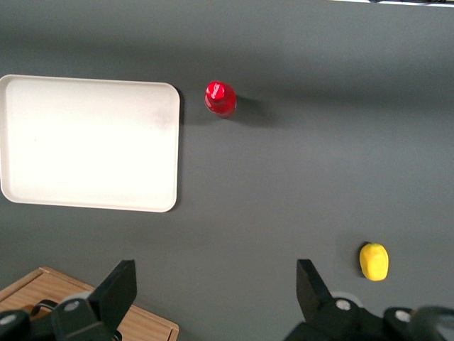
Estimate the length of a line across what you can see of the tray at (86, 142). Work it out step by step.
True size ≈ 26.6 cm
Edges: (84, 206), (91, 80)
Size in pixels = sqrt((91 - 84)^2 + (206 - 80)^2) = 126 px
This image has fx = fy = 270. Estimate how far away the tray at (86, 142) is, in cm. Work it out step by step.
Distance from the camera = focal length * true size / size in pixels = 270 * 26.6 / 126 = 57.0 cm
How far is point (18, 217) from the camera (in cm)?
59.3
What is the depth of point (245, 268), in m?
0.601
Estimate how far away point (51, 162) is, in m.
0.578
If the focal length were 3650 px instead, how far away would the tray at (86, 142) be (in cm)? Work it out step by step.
Distance from the camera = focal length * true size / size in pixels = 3650 * 26.6 / 126 = 770.6 cm
